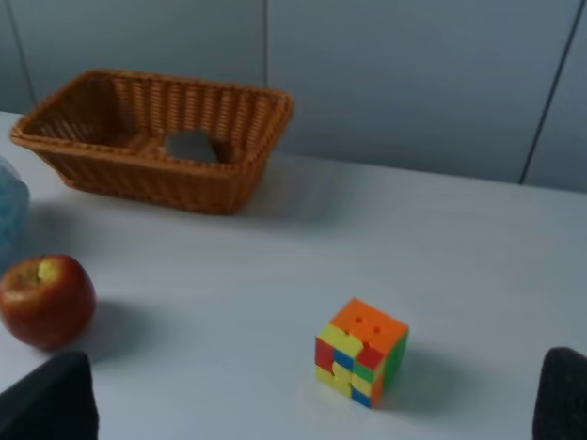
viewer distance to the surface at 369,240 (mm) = 621
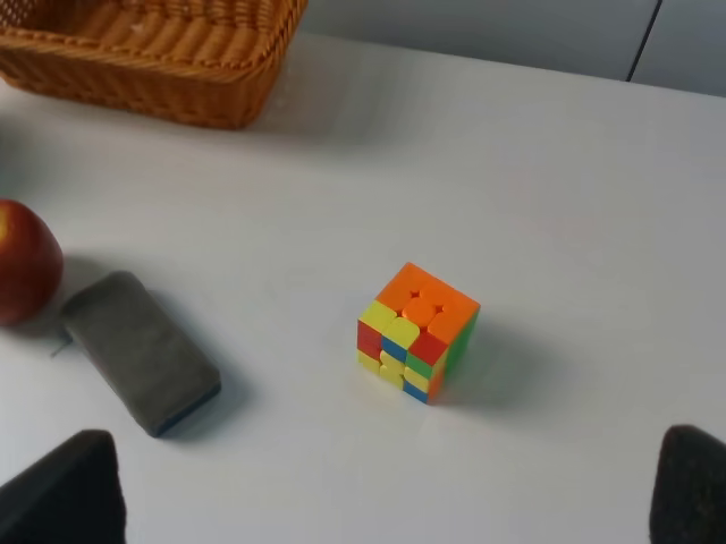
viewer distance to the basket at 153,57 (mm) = 505
